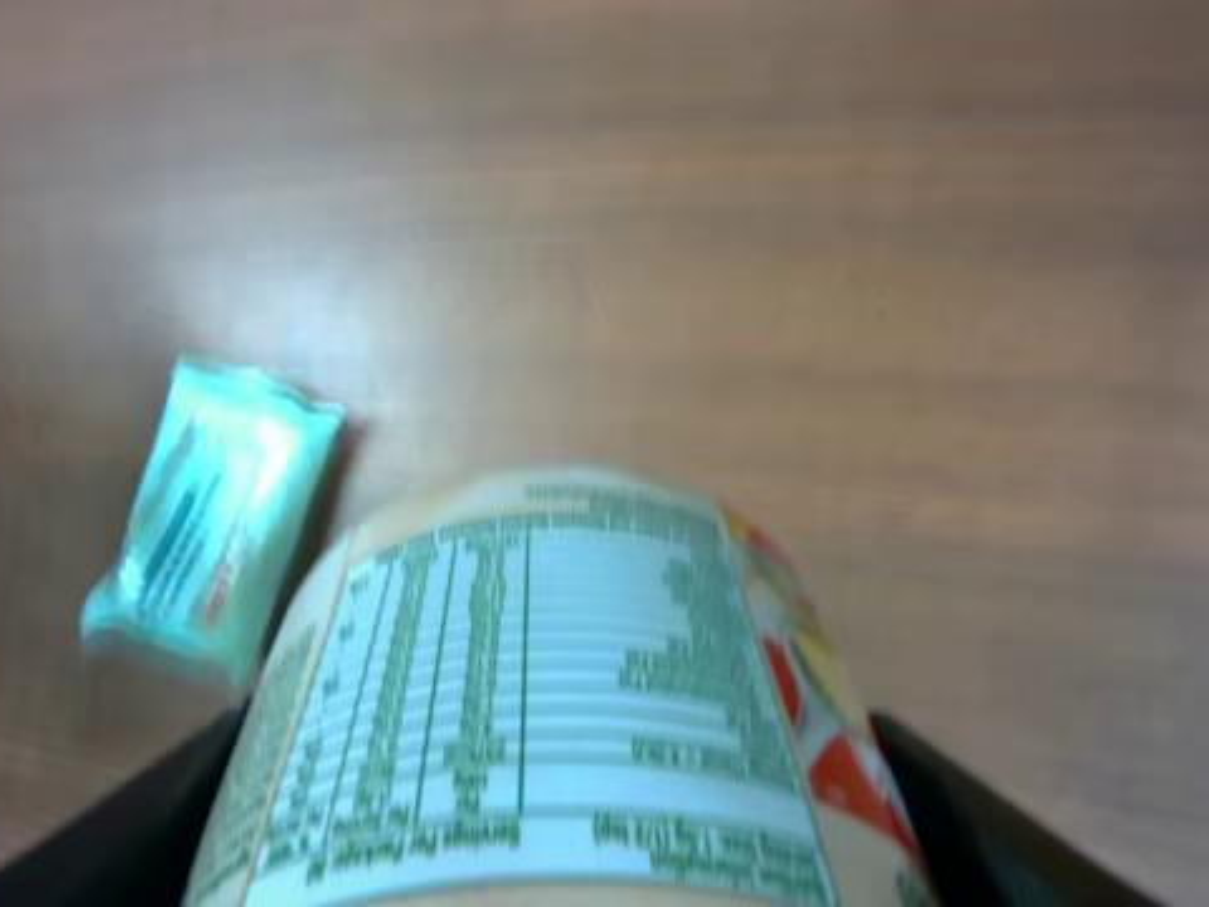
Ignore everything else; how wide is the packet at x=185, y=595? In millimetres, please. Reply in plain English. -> 72 mm or so.
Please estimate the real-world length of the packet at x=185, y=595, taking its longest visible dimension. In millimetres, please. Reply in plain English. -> I'd guess 125 mm.
